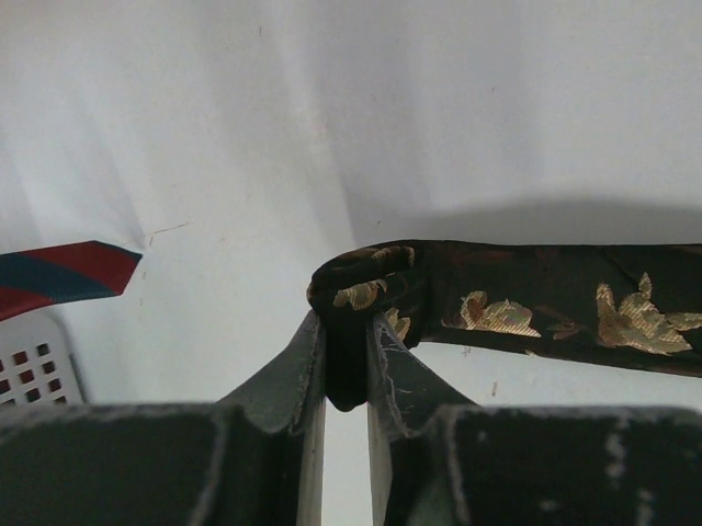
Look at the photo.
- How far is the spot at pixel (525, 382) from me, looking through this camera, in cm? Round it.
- Maybe 17 centimeters.
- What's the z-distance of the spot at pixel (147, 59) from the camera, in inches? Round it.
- It's 8 inches away.
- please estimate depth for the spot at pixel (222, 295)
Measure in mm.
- It's roughly 221 millimeters from the lens.
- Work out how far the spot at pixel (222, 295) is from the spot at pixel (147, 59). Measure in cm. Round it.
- They're about 11 centimeters apart.
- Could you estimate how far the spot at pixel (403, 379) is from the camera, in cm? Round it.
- The spot at pixel (403, 379) sits about 9 centimeters away.
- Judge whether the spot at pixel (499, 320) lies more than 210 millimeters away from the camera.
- No.
